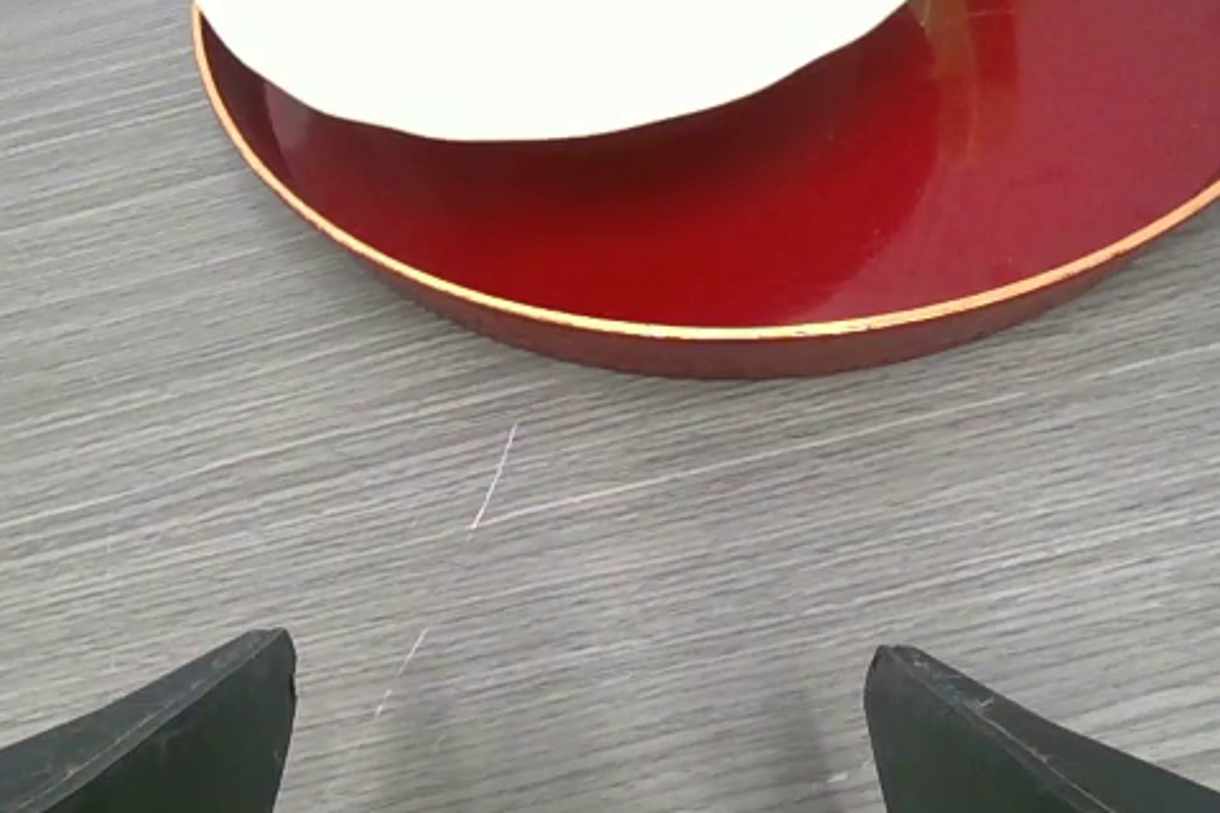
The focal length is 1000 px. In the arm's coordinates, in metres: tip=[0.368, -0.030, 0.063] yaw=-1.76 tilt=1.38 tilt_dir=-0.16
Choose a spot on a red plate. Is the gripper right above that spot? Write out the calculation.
Red plate: at (941, 179)
Where the gripper would land: (607, 769)
Gap right in the picture ≈ 0.081 m
Gap up in the picture ≈ 0.137 m
Picture right, in the arm's axes = (cos(yaw), sin(yaw)) = (cos(-1.76), sin(-1.76)) = (-0.188, -0.982)
Picture up, in the arm's axes = (-sin(yaw), cos(yaw)) = (0.982, -0.188)
Move = gap right × picture right + gap up × picture up = 0.081 × (-0.188, -0.982) + 0.137 × (0.982, -0.188) = (0.119, -0.105) m
New position = tip + move = (0.368, -0.030) + (0.119, -0.105) = (0.487, -0.135) m
Length of the move = √(0.119² + (-0.105)²) = 0.159 m
Lined up (within 0.02 m)? 0.159 ≥ 0.02, so no
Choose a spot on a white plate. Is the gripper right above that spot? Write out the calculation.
White plate: at (426, 39)
Where the gripper would land: (607, 769)
Gap right in the picture ≈ -0.042 m
Gap up in the picture ≈ 0.178 m
Picture right, in the arm's axes = (cos(yaw), sin(yaw)) = (cos(-1.76), sin(-1.76)) = (-0.188, -0.982)
Picture up, in the arm's axes = (-sin(yaw), cos(yaw)) = (0.982, -0.188)
Move = gap right × picture right + gap up × picture up = -0.042 × (-0.188, -0.982) + 0.178 × (0.982, -0.188) = (0.183, 0.008) m
New position = tip + move = (0.368, -0.030) + (0.183, 0.008) = (0.551, -0.022) m
Length of the move = √(0.183² + 0.008²) = 0.183 m
Lined up (within 0.02 m)? 0.183 ≥ 0.02, so no
